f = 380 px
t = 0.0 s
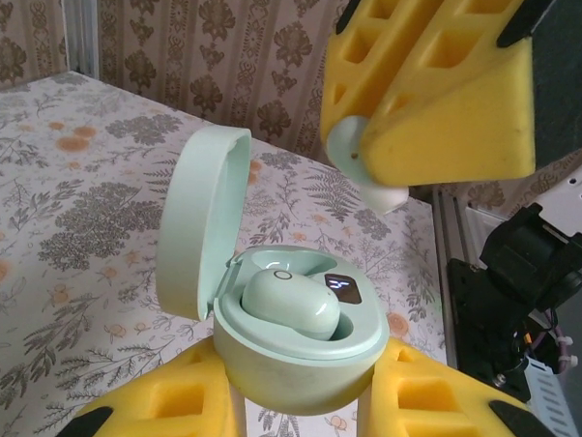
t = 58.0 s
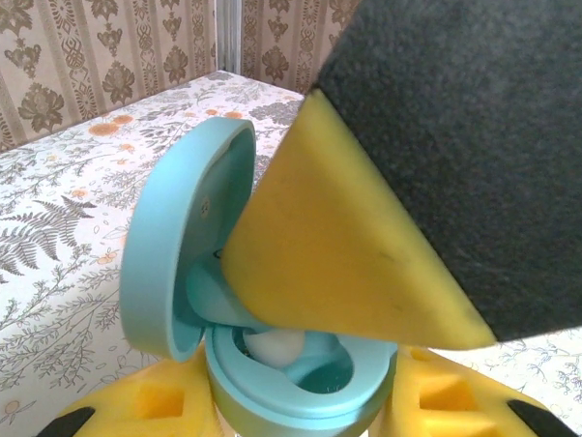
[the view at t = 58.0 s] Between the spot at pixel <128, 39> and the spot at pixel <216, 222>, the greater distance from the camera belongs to the spot at pixel <128, 39>.
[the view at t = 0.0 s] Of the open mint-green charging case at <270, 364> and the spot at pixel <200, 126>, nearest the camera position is the open mint-green charging case at <270, 364>.
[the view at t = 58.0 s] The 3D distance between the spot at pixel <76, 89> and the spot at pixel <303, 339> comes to 660 millimeters.
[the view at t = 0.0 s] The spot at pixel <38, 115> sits 552 millimeters from the camera.
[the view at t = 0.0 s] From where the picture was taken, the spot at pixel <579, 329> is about 496 millimeters away.
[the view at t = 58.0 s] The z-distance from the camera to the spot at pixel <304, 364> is 75 millimeters.
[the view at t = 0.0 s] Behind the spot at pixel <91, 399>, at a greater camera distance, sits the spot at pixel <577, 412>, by 112 millimeters.
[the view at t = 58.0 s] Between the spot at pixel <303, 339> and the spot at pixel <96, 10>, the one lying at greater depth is the spot at pixel <96, 10>.
